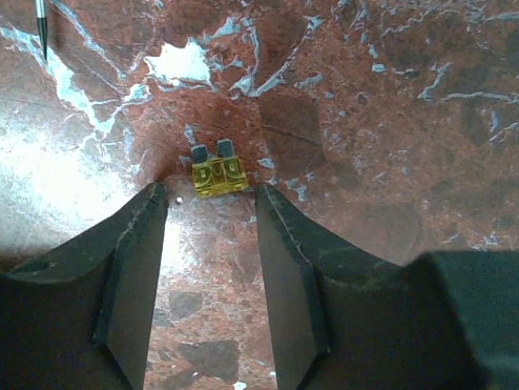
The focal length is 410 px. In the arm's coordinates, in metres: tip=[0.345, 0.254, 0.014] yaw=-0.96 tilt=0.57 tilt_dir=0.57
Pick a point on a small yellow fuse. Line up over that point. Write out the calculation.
Small yellow fuse: at (219, 175)
Where the gripper would land: (198, 191)
Gap right in the image ≈ 0.008 m
Gap up in the image ≈ 0.006 m
Image right, in the arm's axes = (cos(yaw), sin(yaw)) = (cos(-0.96), sin(-0.96)) = (0.574, -0.819)
Image up, in the arm's axes = (-sin(yaw), cos(yaw)) = (0.819, 0.574)
Move = gap right · image right + gap up · image up = 0.008 · (0.574, -0.819) + 0.006 · (0.819, 0.574) = (0.010, -0.003) m
New position = tip + move = (0.345, 0.254) + (0.010, -0.003) = (0.355, 0.251) m
Distance to move = √(0.010² + (-0.003)²) = 0.010 m
Lined up before moving (within 0.02 m)? 0.010 < 0.02, so yes
